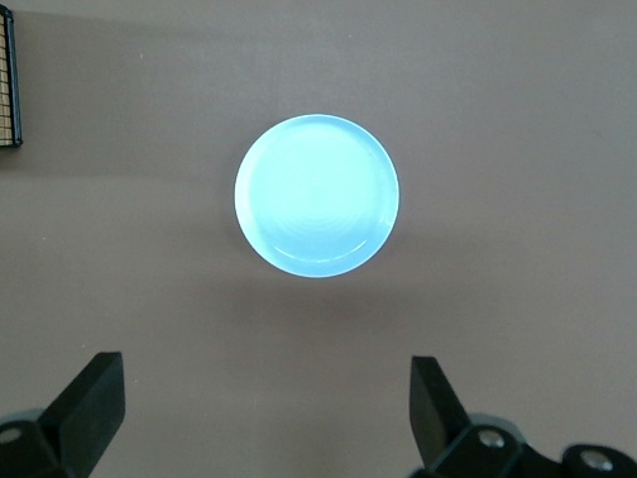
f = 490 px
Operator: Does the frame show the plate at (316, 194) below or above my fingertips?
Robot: above
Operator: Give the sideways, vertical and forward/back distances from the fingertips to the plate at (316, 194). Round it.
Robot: 1 in right, then 0 in up, then 16 in forward
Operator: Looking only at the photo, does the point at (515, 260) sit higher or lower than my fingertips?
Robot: higher
